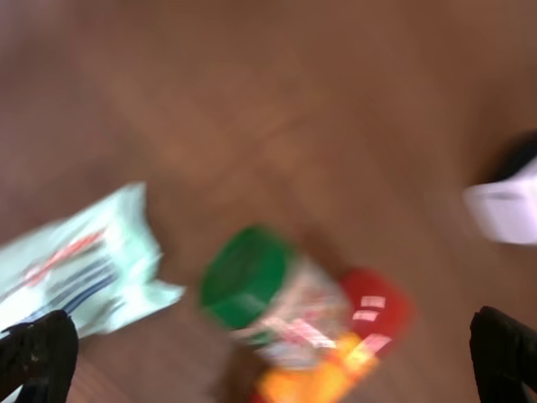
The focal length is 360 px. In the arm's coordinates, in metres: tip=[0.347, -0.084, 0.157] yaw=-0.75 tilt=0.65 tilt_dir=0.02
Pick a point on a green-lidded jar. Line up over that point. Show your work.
Green-lidded jar: at (271, 294)
Spot straight below the gripper: (158, 245)
Offset right in the image ≈ 0.047 m
Offset up in the image ≈ -0.020 m
Image right, in the arm's axes = (cos(yaw), sin(yaw)) = (cos(-0.75), sin(-0.75)) = (0.732, -0.682)
Image up, in the arm's axes = (-sin(yaw), cos(yaw)) = (0.682, 0.732)
Move = offset right × image right + offset up × image up = 0.047 × (0.732, -0.682) + (-0.020) × (0.682, 0.732) = (0.021, -0.047) m
Target = tip + move = (0.347, -0.084) + (0.021, -0.047) = (0.368, -0.131) m
Length of the move = √(0.021² + (-0.047)²) = 0.051 m
Lined up to begin with (within 0.02 m)? 0.051 ≥ 0.02, so no
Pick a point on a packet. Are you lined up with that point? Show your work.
Packet: at (76, 268)
Spot straight below the gripper: (158, 245)
Offset right in the image ≈ -0.049 m
Offset up in the image ≈ -0.006 m
Image right, in the arm's axes = (cos(yaw), sin(yaw)) = (cos(-0.75), sin(-0.75)) = (0.732, -0.682)
Image up, in the arm's axes = (-sin(yaw), cos(yaw)) = (0.682, 0.732)
Move = offset right × image right + offset up × image up = -0.049 × (0.732, -0.682) + (-0.006) × (0.682, 0.732) = (-0.040, 0.029) m
Target = tip + move = (0.347, -0.084) + (-0.040, 0.029) = (0.307, -0.055) m
Length of the move = √((-0.040)² + 0.029²) = 0.049 m
Lined up (within 0.02 m)? 0.049 ≥ 0.02, so no
